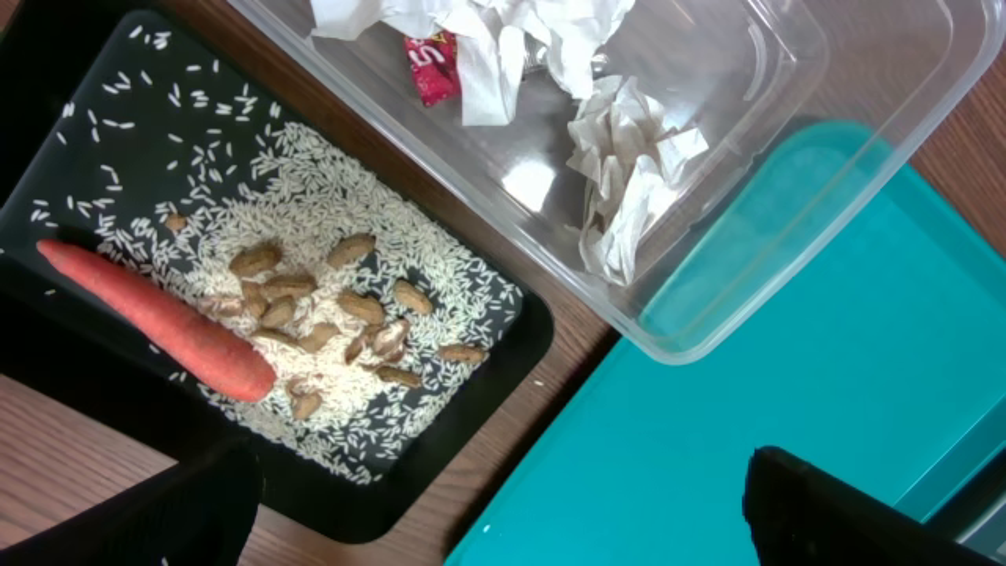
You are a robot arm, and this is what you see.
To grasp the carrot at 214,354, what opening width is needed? Edge to edge, the carrot at 214,354 spans 2.3 cm.
